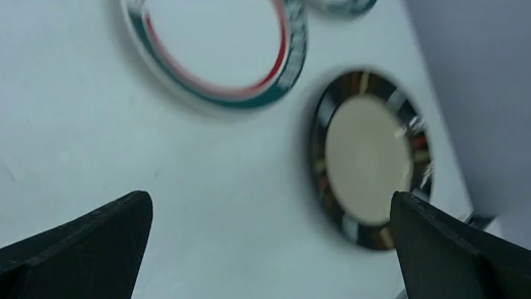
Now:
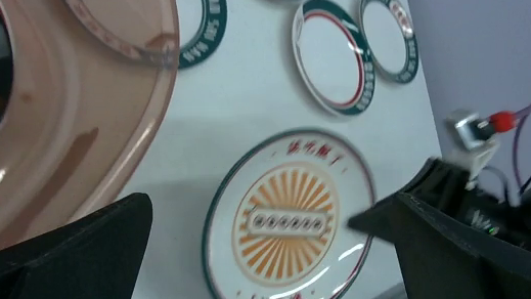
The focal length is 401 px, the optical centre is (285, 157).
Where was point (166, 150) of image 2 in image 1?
out of view
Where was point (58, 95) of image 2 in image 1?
out of view
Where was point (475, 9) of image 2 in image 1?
out of view
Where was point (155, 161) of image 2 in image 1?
out of view
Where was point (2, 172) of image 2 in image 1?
out of view
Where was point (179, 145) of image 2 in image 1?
out of view
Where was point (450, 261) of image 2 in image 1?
on the gripper
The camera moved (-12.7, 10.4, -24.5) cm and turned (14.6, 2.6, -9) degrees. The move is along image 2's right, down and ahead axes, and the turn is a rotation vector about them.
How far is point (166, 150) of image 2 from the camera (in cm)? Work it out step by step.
In image 1: out of view, so can't triangulate
Depth by eye ≈ 42.3 cm
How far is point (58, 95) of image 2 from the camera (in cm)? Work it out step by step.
In image 1: out of view, so can't triangulate
Depth by eye ≈ 36.0 cm
